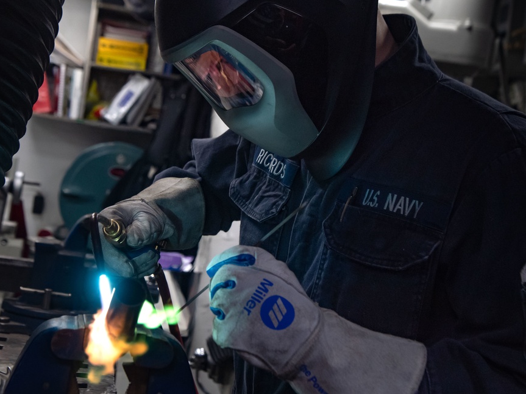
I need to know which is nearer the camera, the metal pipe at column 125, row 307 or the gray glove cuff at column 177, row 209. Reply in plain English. Of the metal pipe at column 125, row 307 and the gray glove cuff at column 177, row 209, the lower depth value goes to the metal pipe.
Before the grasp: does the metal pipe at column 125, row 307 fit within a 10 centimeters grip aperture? Yes
